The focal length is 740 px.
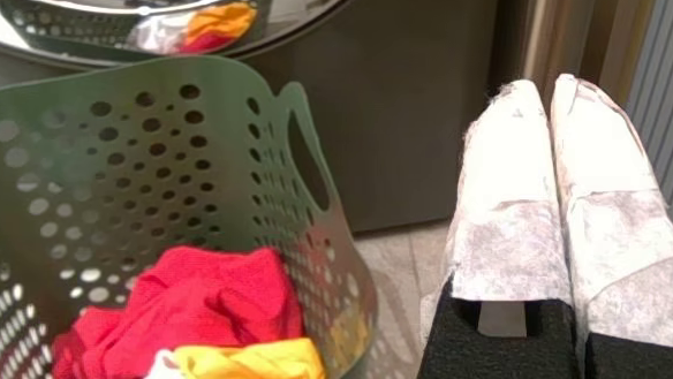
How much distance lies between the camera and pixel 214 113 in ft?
2.499

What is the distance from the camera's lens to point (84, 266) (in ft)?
2.733

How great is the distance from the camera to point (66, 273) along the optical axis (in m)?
0.820

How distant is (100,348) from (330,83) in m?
0.330

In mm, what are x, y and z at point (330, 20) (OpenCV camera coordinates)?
(-5, -164, 719)

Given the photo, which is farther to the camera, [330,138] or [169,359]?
[330,138]

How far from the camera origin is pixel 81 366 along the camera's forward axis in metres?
0.761

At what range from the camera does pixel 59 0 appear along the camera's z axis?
67.8 centimetres

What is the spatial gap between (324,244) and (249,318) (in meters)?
0.146

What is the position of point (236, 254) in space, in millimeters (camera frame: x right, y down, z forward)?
(-106, 70, 873)

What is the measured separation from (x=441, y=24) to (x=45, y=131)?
38.4 cm

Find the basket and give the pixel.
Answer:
[126, 292]

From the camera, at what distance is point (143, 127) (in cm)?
75.9

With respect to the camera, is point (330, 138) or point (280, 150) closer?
point (280, 150)

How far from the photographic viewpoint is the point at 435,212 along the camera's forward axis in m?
0.949

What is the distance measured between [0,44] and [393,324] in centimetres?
47.9

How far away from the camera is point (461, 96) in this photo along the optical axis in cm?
82.2
